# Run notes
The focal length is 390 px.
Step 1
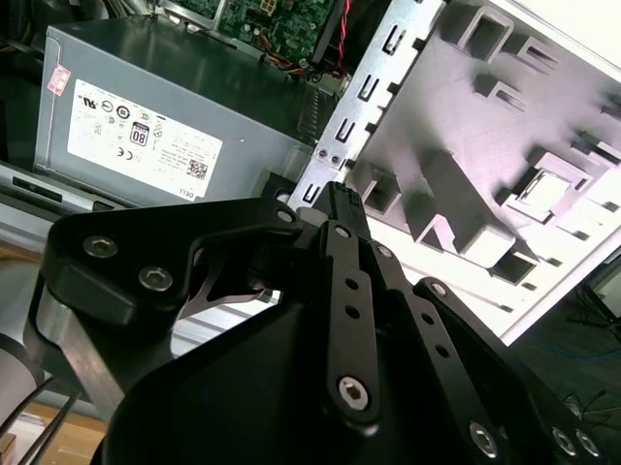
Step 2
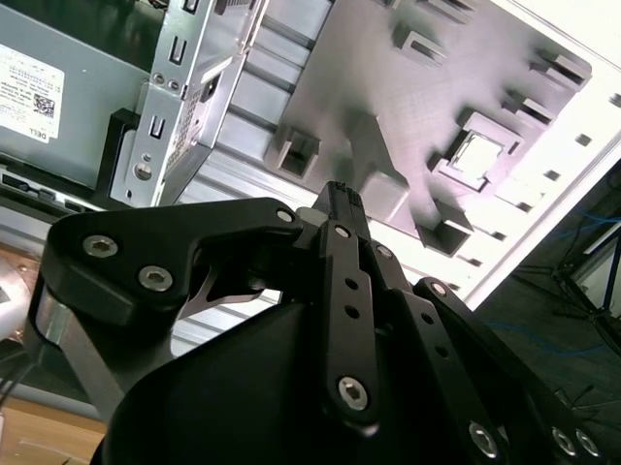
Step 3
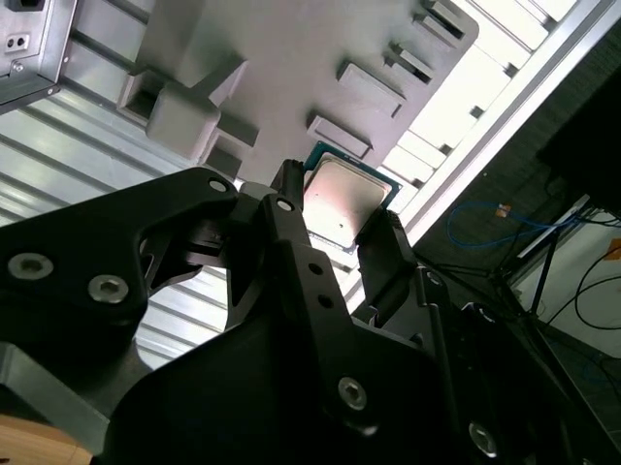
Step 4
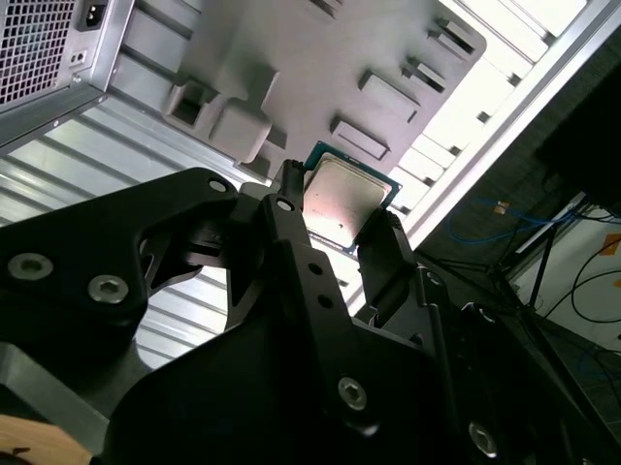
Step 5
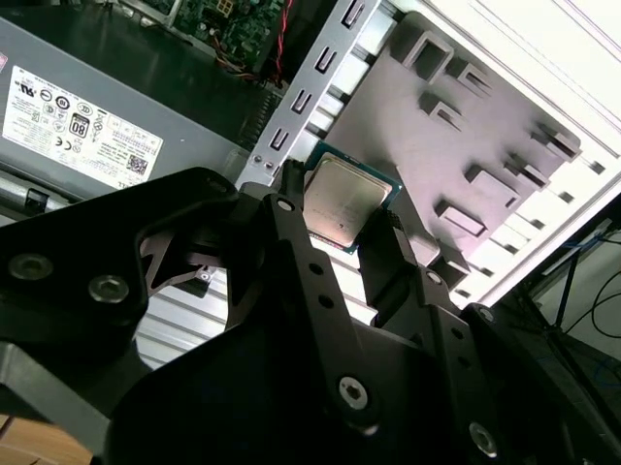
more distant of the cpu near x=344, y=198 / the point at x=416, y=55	The point at x=416, y=55.
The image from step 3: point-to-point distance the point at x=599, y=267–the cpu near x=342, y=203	59.8 inches.
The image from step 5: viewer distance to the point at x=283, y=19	6.7 inches.
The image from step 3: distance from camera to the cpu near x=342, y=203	5.8 inches.
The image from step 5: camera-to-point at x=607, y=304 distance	57.6 inches.
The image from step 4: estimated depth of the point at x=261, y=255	4.1 inches.
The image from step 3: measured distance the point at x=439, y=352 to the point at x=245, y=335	1.7 inches.
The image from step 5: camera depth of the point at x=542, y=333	48.8 inches.
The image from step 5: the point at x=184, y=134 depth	8.2 inches.
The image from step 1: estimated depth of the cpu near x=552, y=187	14.2 inches.
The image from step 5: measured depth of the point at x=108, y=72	7.6 inches.
